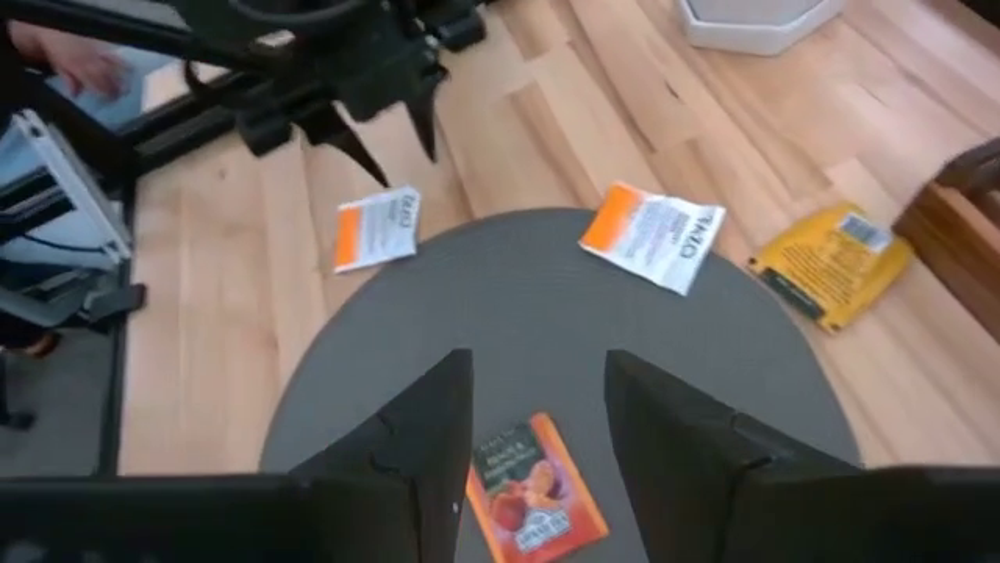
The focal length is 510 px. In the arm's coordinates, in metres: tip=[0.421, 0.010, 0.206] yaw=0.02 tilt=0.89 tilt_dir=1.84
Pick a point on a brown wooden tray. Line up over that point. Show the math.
Brown wooden tray: at (949, 221)
Spot straight below the gripper: (624, 487)
Offset right in the image ≈ 0.186 m
Offset up in the image ≈ 0.122 m
Image right, in the arm's axes = (cos(yaw), sin(yaw)) = (cos(0.02), sin(0.02)) = (1.000, 0.020)
Image up, in the arm's axes = (-sin(yaw), cos(yaw)) = (-0.020, 1.000)
Move = offset right * image right + offset up * image up = 0.186 * (1.000, 0.020) + 0.122 * (-0.020, 1.000) = (0.184, 0.126) m
New position = tip + move = (0.421, 0.010) + (0.184, 0.126) = (0.605, 0.136) m
Length of the move = sqrt(0.184^2 + 0.126^2) = 0.223 m
Lined up already (within 0.02 m)? 0.223 >= 0.02, so no
